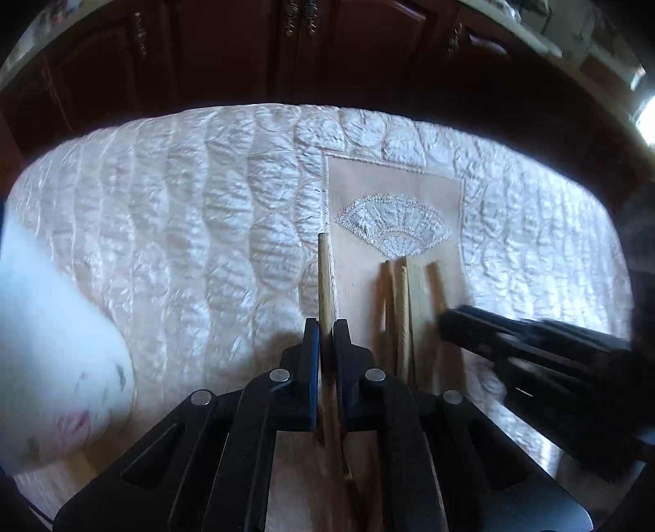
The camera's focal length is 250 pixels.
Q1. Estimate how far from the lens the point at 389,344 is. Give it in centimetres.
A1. Approximately 13.4 centimetres

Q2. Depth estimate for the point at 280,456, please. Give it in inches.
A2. Approximately 4.0 inches

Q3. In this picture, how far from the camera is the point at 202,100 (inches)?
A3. Approximately 21.5 inches

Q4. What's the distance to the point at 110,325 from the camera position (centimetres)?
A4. Approximately 11.1 centimetres

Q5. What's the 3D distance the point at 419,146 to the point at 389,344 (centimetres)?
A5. Approximately 13.0 centimetres

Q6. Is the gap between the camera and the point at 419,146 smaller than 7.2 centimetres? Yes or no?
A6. No

